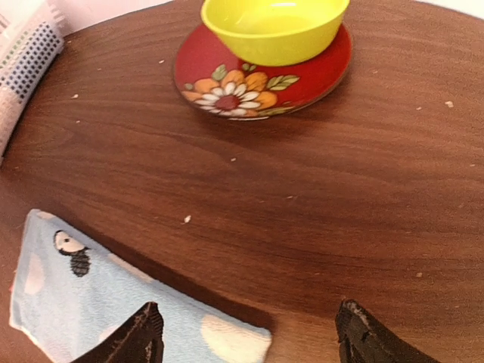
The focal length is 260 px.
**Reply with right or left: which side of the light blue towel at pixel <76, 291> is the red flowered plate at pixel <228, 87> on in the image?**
right

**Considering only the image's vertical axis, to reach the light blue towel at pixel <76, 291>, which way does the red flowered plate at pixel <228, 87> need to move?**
down

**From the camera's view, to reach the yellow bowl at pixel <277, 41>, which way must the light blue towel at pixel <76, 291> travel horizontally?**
right

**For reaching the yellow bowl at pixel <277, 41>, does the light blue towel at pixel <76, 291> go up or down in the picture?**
up

